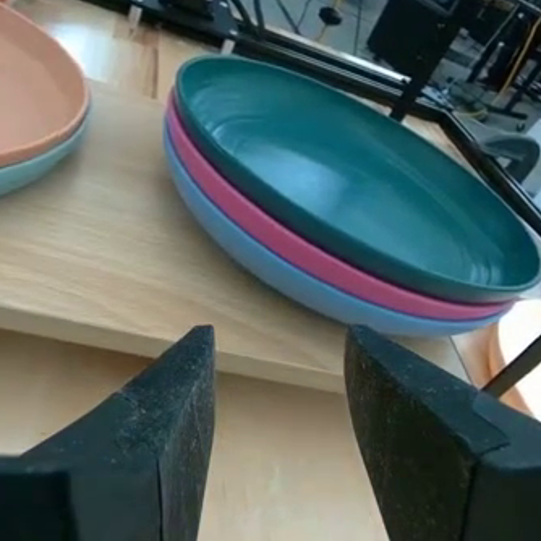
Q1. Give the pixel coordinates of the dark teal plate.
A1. (352, 170)

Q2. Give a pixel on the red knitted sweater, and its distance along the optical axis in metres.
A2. not in view

